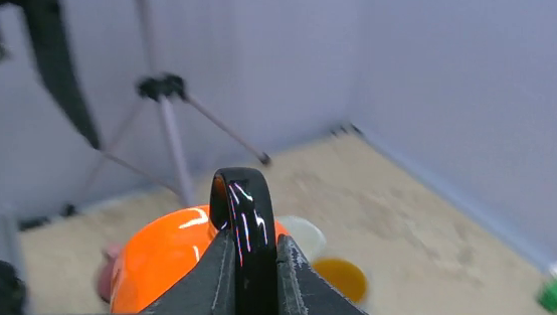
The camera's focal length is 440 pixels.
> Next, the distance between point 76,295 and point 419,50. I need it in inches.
The distance is about 28.1 inches.
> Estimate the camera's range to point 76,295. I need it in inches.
Roughly 23.9 inches from the viewpoint.
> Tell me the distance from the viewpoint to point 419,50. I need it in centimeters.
Somewhere near 82.9 centimeters.
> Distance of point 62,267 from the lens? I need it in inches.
Depth: 25.6 inches.
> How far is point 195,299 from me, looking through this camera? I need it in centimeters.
9.0 centimeters, roughly.
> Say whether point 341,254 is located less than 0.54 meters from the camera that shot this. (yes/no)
No
